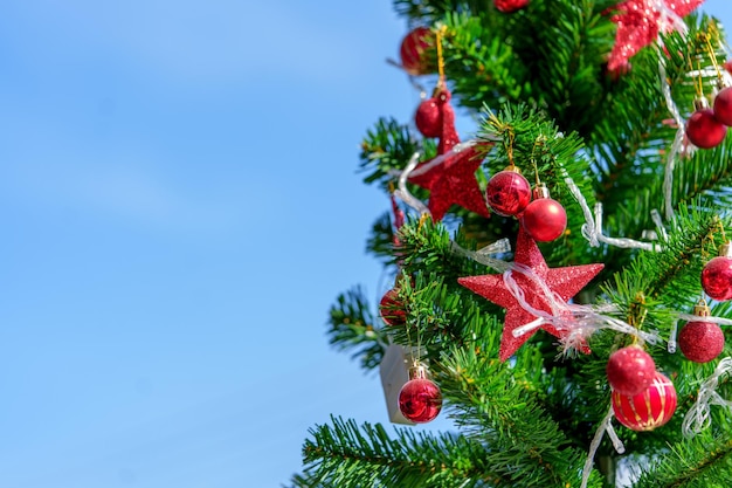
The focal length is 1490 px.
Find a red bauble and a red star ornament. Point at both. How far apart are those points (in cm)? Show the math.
Red bauble: pixel (647, 405), depth ≈ 133.2 cm
Red star ornament: pixel (531, 291), depth ≈ 147.9 cm
Gap across the image ≈ 13.0 cm
Depth gap = 147.9 − 133.2 = 14.7 cm
Straight-line distance = √(gap across the image² + depth gap²) = √(13.0² + 14.7²) = 19.6 cm
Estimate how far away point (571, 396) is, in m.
1.60
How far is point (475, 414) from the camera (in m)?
1.45
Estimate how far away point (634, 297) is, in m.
1.35
